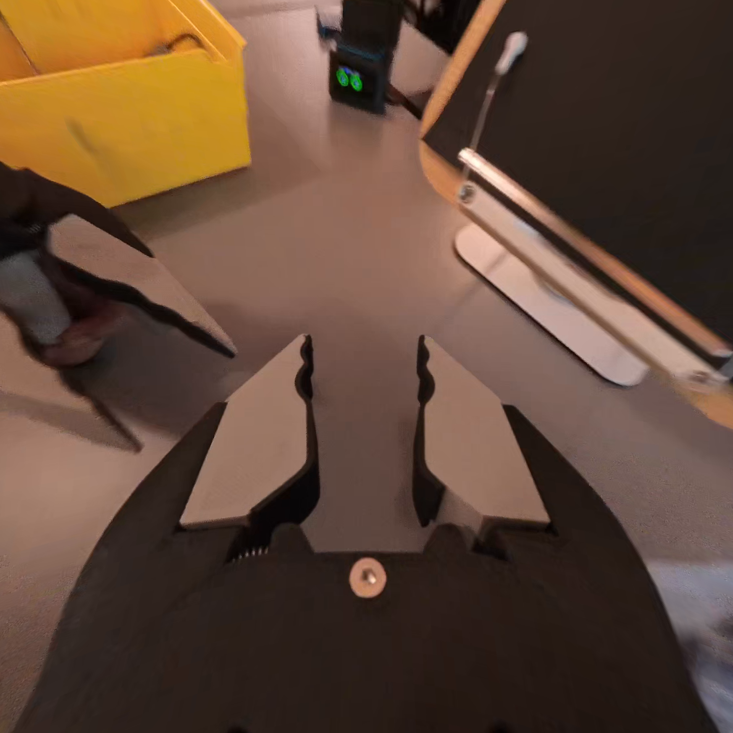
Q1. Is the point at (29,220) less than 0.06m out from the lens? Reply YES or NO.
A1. NO.

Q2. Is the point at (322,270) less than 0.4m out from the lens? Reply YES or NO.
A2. YES.

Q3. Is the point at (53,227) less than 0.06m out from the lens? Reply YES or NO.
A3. NO.

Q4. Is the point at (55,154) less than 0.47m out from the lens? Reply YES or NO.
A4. YES.

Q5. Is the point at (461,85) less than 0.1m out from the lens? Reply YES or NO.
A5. NO.

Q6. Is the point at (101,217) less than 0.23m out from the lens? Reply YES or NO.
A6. YES.

